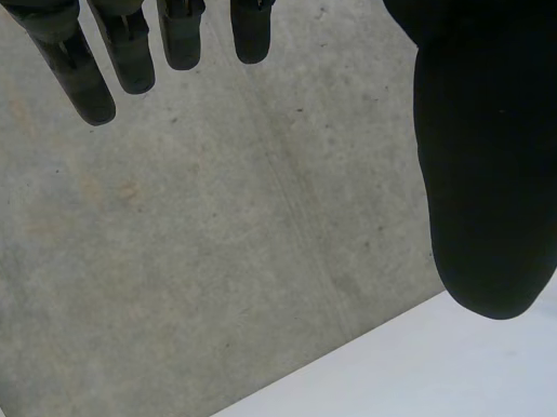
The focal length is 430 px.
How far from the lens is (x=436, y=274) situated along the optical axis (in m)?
0.828

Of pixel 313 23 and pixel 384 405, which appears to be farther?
pixel 313 23

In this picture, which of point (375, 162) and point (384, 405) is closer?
point (384, 405)

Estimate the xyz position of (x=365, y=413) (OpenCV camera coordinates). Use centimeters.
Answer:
(11.7, 27.8, 56.5)

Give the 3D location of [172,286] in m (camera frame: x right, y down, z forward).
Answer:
(-0.179, 0.133, 0.707)

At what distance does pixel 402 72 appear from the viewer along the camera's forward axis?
2.643ft

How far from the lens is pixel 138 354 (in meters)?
0.695

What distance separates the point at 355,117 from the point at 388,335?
0.397 m

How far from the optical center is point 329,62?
2.526ft

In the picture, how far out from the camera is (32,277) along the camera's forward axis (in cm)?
65.5

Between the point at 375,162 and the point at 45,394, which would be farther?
the point at 375,162

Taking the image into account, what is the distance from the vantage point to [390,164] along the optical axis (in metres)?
0.801

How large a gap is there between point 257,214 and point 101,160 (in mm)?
272

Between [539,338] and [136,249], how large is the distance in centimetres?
60.8

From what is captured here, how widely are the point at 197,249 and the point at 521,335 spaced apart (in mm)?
506

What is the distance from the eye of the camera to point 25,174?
2.138ft

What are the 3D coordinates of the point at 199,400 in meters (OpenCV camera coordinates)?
(-0.137, 0.334, 0.719)

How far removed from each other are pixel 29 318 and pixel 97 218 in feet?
0.623

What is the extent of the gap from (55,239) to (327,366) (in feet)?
1.636

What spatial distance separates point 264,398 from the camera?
0.707 meters

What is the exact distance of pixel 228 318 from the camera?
731mm
